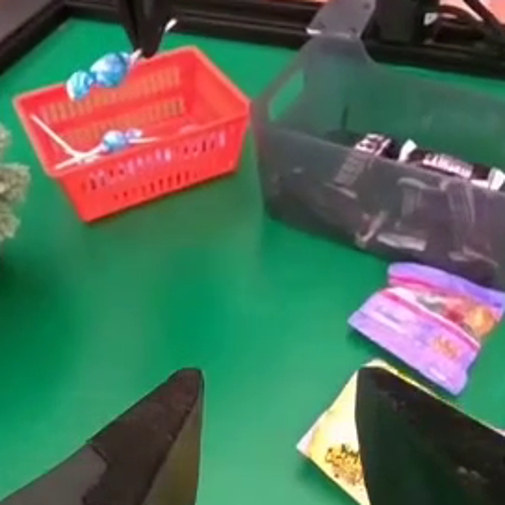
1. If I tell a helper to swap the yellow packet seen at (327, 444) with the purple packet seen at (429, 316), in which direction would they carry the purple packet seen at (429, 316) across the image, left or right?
Left.
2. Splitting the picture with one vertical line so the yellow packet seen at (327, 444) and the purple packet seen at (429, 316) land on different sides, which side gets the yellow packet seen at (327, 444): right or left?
Left.
